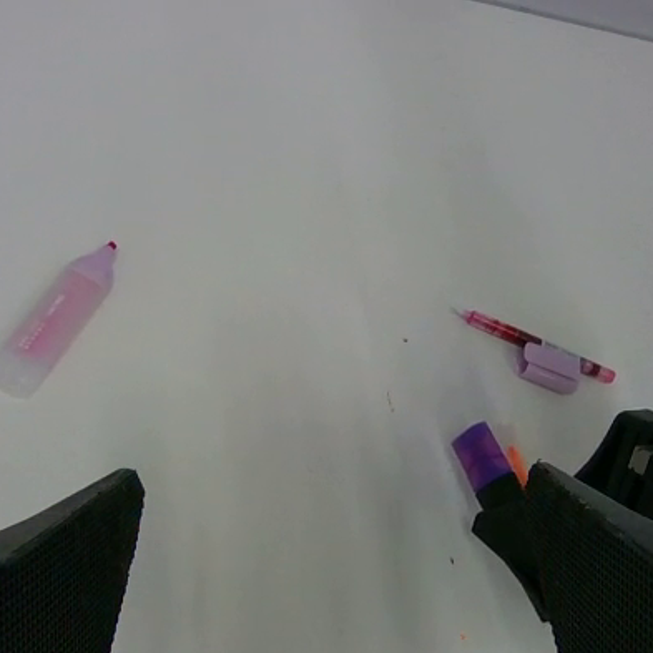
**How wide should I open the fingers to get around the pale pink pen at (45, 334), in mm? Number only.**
25

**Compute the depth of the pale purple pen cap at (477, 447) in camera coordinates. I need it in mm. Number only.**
367

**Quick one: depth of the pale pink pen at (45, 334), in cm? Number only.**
33.1

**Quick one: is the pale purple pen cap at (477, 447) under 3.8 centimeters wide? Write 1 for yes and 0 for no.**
1

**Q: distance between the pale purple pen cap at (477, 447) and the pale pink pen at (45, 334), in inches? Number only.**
9.4

